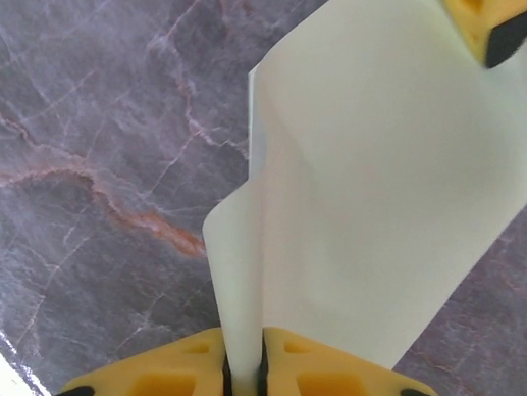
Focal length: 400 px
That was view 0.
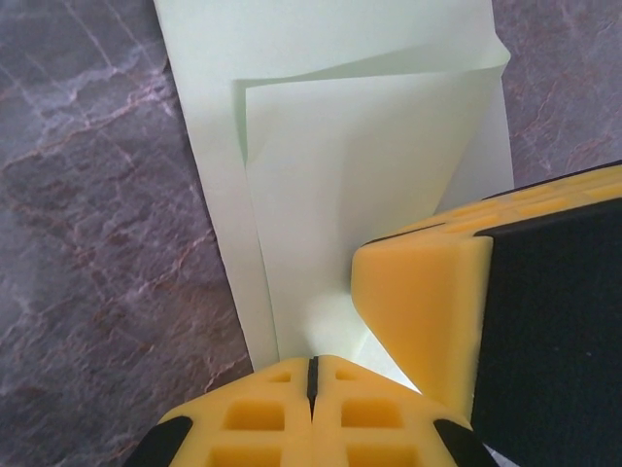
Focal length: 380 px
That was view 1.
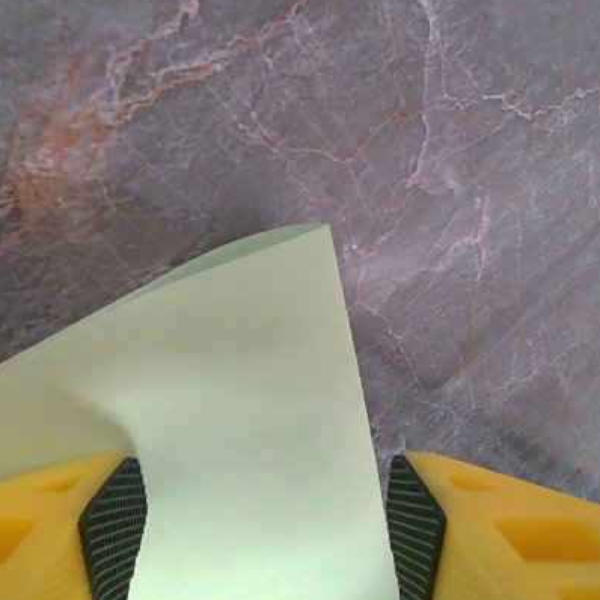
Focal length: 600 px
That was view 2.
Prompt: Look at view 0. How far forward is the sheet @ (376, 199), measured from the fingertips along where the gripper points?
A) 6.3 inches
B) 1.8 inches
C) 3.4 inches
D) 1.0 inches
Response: B

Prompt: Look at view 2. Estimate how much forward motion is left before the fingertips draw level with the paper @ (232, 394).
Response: 0.3 inches

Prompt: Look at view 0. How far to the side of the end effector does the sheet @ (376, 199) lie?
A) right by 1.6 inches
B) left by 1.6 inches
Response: A

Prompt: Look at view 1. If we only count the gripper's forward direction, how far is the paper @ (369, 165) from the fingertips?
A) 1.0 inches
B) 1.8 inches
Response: A

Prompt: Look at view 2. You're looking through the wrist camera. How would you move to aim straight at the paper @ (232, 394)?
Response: Left by 0.2 inches, then up by 0.4 inches

